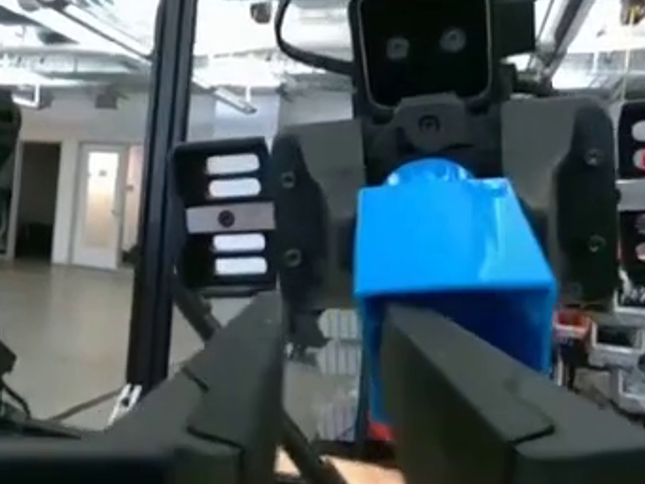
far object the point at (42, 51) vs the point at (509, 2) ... The point at (42, 51).
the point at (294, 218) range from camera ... 0.19 m.
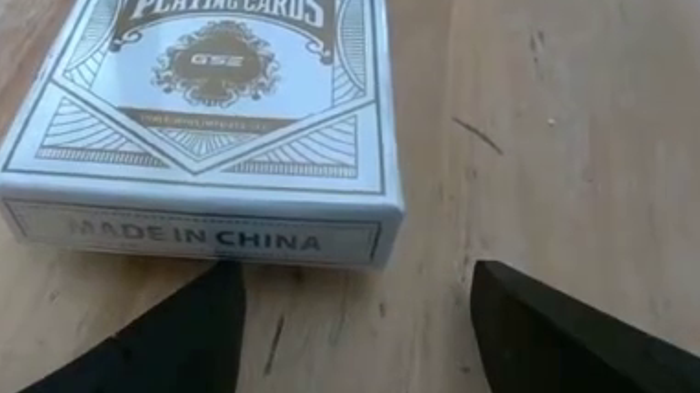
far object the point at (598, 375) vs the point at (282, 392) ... The point at (282, 392).
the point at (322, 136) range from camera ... 0.09 m.
